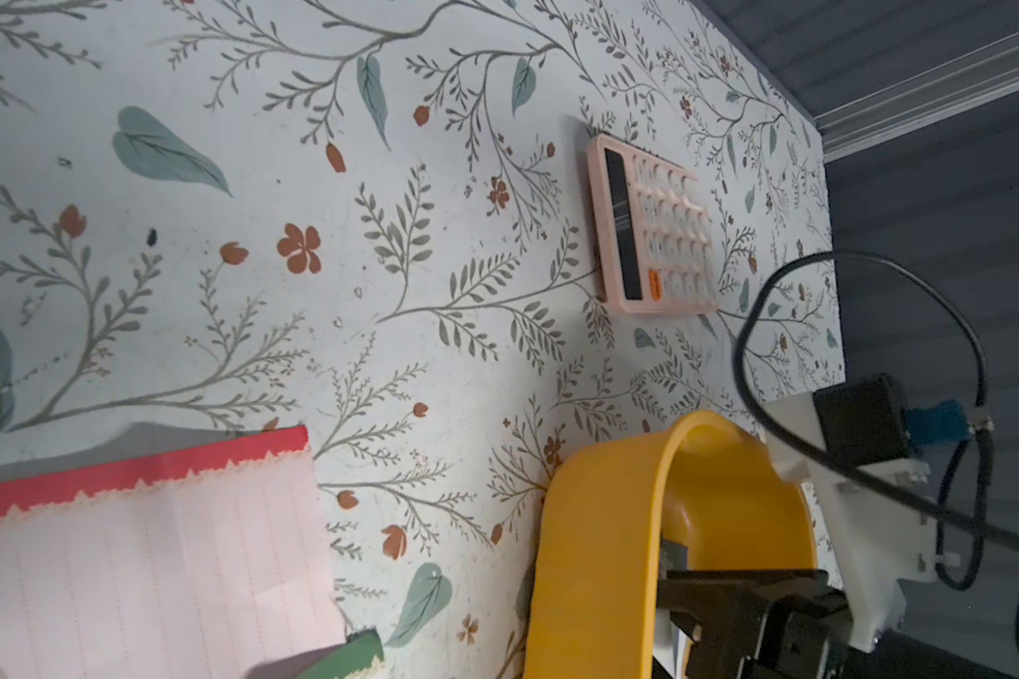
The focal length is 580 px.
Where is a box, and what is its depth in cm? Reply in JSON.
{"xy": [596, 571], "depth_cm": 21.2}
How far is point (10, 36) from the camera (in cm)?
14.3
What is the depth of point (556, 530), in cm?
23.8
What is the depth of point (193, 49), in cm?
17.3
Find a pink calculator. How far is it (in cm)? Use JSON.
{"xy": [651, 223], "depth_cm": 31.8}
